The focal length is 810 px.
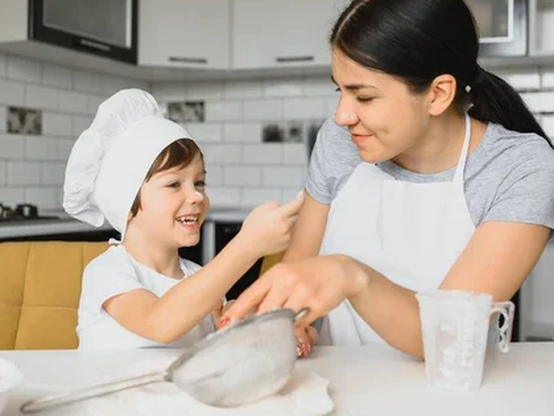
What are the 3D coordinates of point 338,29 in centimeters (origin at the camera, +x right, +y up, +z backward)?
(11, 31, -142)

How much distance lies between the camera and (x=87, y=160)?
1423 mm

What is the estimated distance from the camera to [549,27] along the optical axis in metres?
3.69

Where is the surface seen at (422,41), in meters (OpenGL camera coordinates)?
(0.24, 0.28, -1.36)

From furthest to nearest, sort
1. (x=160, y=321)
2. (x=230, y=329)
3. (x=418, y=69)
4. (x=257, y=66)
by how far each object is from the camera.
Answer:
1. (x=257, y=66)
2. (x=418, y=69)
3. (x=160, y=321)
4. (x=230, y=329)

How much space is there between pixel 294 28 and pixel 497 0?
0.92 metres

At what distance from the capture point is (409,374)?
1.10 meters

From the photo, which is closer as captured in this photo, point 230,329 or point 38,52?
point 230,329

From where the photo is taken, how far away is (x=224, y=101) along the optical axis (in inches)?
165

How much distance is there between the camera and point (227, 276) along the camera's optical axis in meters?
1.11

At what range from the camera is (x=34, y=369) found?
3.55ft

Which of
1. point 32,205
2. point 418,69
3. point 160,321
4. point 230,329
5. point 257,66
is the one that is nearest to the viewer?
point 230,329

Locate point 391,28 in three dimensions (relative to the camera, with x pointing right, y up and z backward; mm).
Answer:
(190, 299, -1348)

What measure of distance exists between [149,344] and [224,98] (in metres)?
3.02

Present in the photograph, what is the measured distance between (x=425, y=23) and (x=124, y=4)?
2466mm

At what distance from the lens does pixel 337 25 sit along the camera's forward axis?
1.44m

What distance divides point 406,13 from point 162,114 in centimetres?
50

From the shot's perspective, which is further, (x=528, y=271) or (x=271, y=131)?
(x=271, y=131)

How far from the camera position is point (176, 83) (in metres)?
4.29

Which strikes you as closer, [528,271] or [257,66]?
[528,271]

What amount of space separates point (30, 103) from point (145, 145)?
223 centimetres

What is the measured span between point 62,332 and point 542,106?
281 cm

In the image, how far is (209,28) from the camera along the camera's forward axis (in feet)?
12.6
